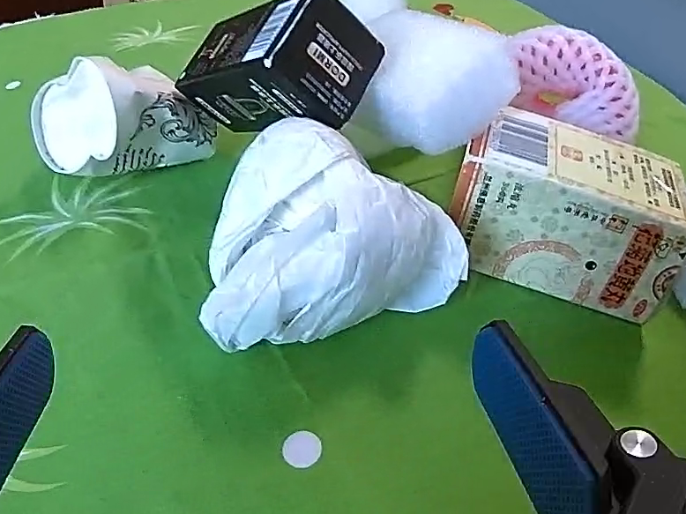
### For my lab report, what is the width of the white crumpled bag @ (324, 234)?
7.1 centimeters.

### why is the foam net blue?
It's pink, not blue.

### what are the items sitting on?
They're on a green surface with white dots and grass-like tufts printed on it.

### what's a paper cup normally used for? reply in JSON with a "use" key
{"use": "holding drinks"}

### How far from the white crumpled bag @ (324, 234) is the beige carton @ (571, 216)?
9.6 centimeters.

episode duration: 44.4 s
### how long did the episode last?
The episode lasted 44.4 s.

